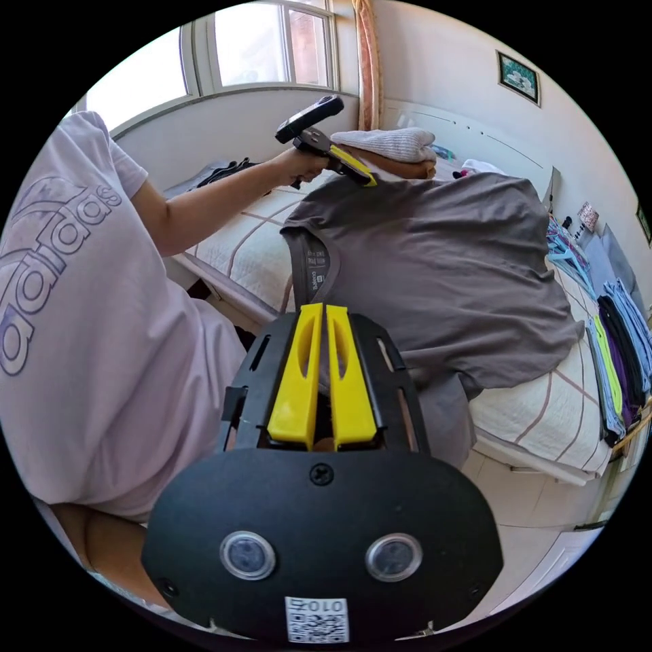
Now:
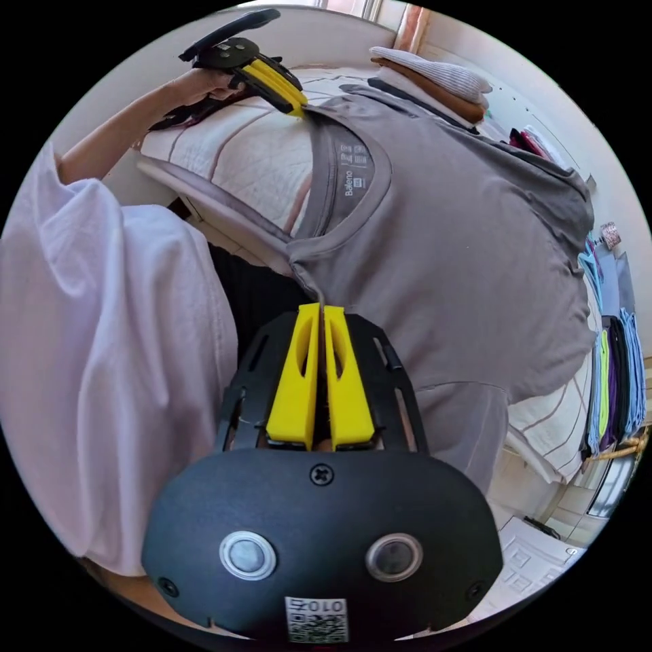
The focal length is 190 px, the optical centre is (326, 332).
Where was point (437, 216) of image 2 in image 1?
[374, 289]
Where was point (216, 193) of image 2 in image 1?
[233, 286]
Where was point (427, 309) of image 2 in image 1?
hidden
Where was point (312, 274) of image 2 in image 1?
hidden
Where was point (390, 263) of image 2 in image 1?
hidden
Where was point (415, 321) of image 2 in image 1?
hidden
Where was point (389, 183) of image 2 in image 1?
[339, 273]
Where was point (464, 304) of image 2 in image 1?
[401, 345]
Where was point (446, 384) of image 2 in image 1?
hidden
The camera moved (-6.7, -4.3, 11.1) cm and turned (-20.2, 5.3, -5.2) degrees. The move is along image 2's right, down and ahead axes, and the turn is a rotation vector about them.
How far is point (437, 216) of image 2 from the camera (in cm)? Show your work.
Same point in image 1: (374, 289)
Lens distortion: too large to triangulate
Estimated depth ≈ 18.7 cm
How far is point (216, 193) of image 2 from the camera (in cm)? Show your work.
Same point in image 1: (233, 286)
Lens distortion: too large to triangulate
Estimated depth ≈ 26.7 cm
